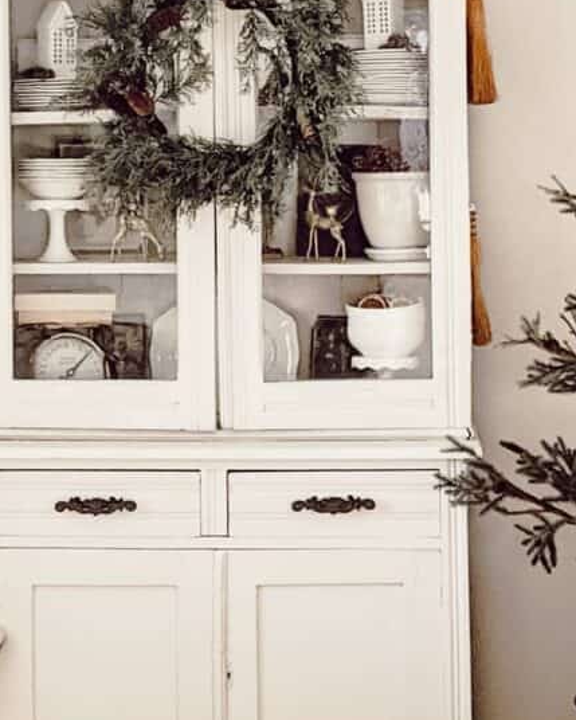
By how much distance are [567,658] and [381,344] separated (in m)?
0.87

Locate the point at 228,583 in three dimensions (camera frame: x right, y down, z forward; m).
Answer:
(-0.12, 0.46, 3.98)

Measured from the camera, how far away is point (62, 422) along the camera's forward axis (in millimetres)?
4110

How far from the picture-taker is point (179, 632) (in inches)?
157

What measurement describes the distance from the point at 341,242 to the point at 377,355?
0.83 feet

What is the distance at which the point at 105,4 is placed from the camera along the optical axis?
4.09 meters

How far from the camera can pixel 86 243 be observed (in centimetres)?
414

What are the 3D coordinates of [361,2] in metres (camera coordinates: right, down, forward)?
(0.16, -0.76, 4.08)

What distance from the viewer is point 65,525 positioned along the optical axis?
3.98m

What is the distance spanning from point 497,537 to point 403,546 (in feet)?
1.74

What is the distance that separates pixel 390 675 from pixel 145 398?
0.78m

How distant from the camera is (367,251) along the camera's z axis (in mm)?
4122

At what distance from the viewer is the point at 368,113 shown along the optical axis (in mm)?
4074

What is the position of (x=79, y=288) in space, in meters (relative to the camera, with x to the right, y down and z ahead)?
(-0.45, -0.16, 4.14)

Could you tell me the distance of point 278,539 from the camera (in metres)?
3.97

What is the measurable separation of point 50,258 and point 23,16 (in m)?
0.52

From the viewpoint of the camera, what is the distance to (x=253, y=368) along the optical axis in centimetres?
409

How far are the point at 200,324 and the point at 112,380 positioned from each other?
9.1 inches
